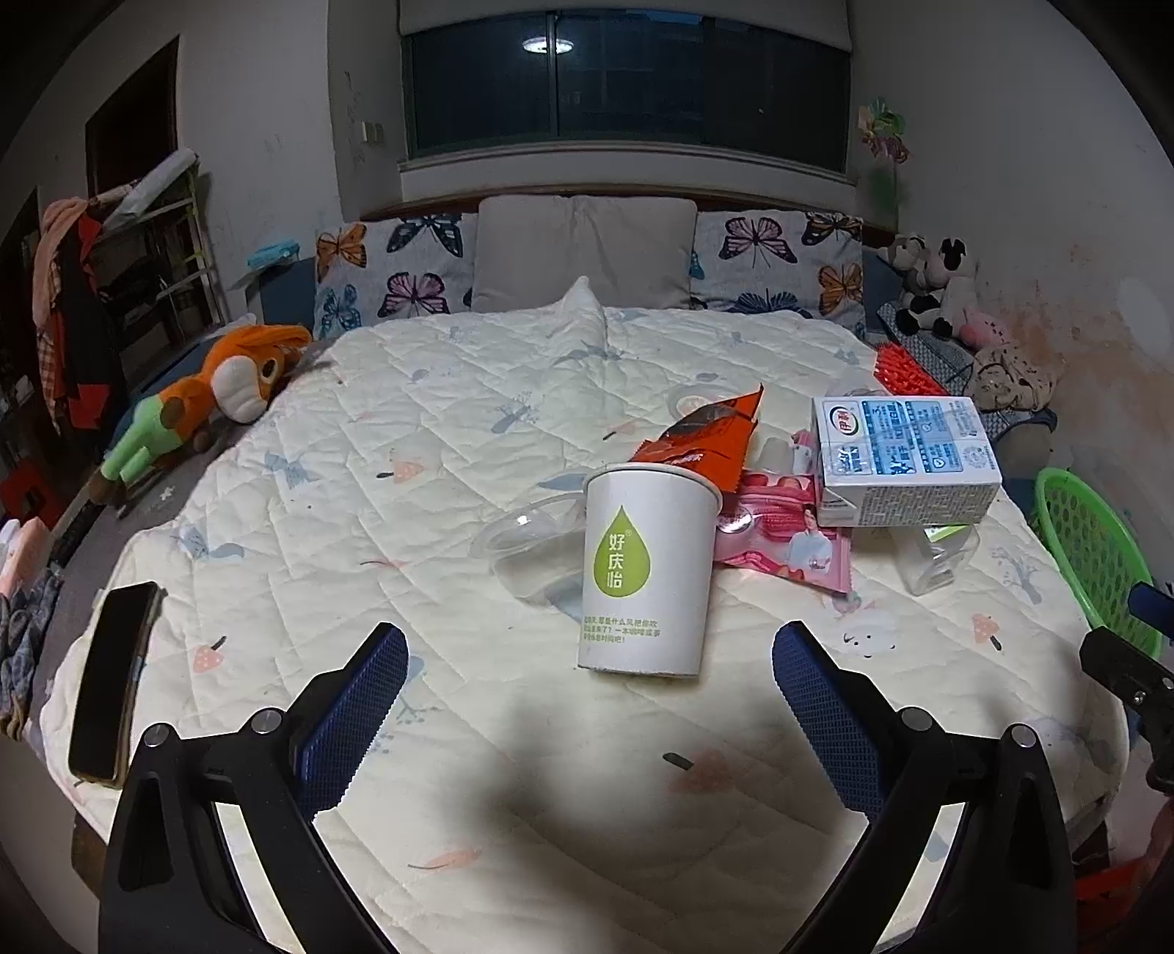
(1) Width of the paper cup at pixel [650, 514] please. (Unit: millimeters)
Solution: about 53 mm
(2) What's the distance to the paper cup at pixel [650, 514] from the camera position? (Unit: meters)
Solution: about 0.176 m
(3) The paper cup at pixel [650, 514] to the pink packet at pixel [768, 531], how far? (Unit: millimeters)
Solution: about 89 mm
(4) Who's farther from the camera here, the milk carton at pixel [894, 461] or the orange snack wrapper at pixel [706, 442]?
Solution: the orange snack wrapper
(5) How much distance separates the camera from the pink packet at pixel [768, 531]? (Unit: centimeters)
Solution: about 22.7 cm
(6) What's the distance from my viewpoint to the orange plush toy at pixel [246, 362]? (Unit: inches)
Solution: about 14.9 in
